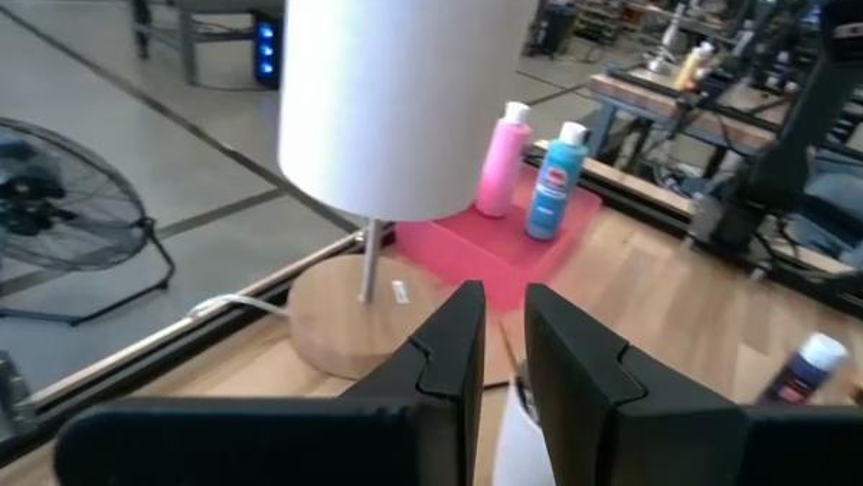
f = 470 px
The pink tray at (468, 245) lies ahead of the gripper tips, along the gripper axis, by 0.37 metres.
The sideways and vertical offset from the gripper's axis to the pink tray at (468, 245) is 0.01 metres to the left and 0.13 metres down.
